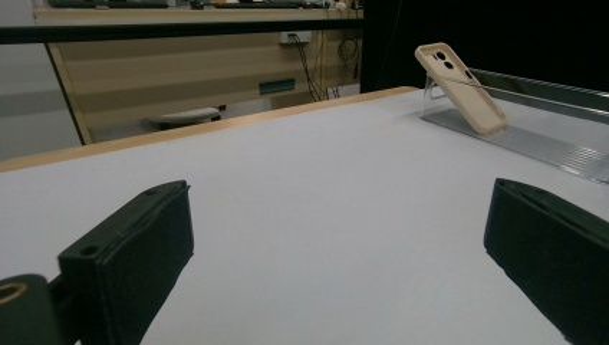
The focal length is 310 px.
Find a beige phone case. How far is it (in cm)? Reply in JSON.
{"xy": [460, 88], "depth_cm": 47.5}
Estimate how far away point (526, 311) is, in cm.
19.4
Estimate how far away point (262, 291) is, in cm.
20.6
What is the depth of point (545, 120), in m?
0.434
